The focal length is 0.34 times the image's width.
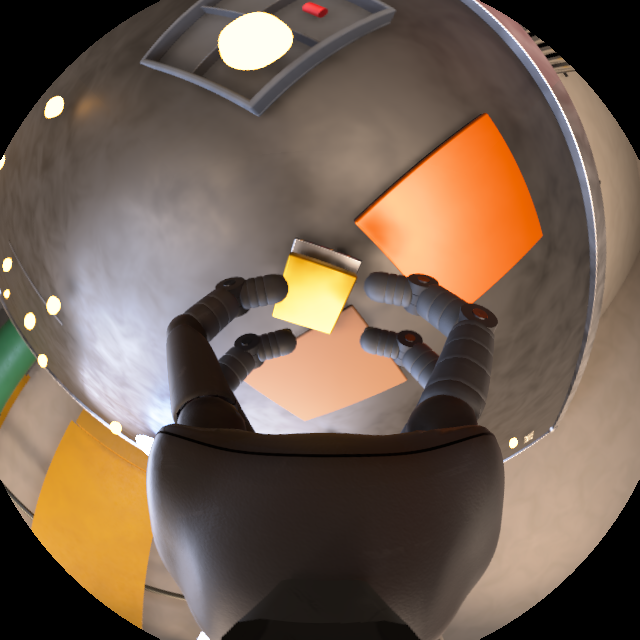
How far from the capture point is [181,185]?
0.113 m

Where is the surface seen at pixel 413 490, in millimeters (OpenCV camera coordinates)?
(14, 26, 23)

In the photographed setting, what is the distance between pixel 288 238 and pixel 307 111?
0.091 meters

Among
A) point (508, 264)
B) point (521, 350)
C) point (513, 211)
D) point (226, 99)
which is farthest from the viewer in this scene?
point (521, 350)

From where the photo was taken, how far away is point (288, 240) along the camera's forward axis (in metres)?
0.142

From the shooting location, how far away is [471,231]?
11.9 cm

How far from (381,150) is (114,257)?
25.5 centimetres

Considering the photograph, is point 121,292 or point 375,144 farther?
point 121,292

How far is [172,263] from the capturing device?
0.150 m

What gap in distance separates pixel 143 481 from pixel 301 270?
2.577m

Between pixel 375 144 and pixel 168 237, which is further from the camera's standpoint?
pixel 168 237

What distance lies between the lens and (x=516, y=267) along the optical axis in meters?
0.139

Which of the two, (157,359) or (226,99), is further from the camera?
(157,359)

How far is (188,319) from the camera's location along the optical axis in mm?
76

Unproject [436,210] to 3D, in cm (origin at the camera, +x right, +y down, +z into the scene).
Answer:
(7.7, -7.2, 11.5)

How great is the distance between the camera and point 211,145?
0.099 m

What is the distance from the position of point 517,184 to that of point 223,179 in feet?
0.716

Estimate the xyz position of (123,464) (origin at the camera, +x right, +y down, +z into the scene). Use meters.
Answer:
(-1.920, 1.412, 1.117)

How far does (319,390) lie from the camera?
0.230 m

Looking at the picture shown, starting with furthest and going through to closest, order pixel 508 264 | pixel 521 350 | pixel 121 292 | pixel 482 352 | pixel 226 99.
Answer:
1. pixel 521 350
2. pixel 121 292
3. pixel 508 264
4. pixel 226 99
5. pixel 482 352

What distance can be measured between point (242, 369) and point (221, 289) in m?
0.044

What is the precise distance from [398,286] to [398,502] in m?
0.090

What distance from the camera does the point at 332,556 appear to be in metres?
0.015
